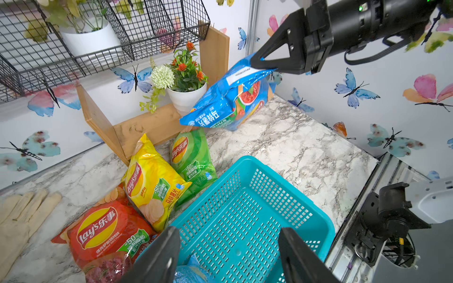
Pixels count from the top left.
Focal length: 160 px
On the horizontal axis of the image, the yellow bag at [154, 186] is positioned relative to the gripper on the left.
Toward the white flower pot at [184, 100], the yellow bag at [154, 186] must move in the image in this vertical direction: up.
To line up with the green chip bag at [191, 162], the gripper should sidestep left.
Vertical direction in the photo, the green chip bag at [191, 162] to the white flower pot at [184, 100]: up.
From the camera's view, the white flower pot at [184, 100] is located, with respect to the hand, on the left.
